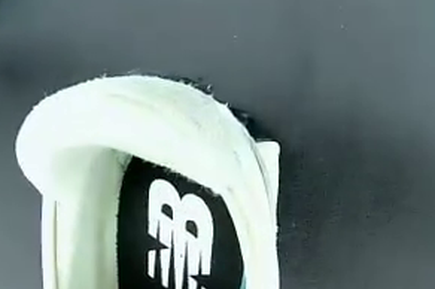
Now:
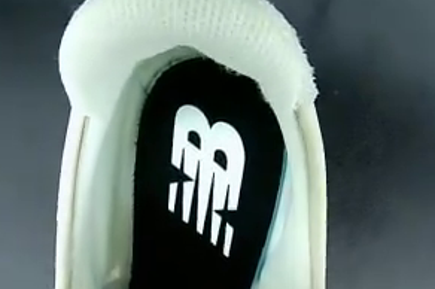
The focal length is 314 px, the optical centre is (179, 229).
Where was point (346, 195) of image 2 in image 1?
[336, 254]
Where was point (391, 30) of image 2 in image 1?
[377, 84]
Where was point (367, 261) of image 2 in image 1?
out of view
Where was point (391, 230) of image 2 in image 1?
[383, 283]
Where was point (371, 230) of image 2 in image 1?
[363, 285]
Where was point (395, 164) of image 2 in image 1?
[385, 219]
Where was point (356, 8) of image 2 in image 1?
[342, 65]
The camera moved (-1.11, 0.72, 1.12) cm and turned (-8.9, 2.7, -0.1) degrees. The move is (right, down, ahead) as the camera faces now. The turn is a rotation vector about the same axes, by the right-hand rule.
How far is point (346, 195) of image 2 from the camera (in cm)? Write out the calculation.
Same point in image 1: (336, 254)
Lens distortion: too large to triangulate
Depth by eye ~ 15.6 cm
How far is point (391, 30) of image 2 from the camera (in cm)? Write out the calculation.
Same point in image 1: (377, 84)
Lens distortion: too large to triangulate
Depth by eye ~ 11.7 cm
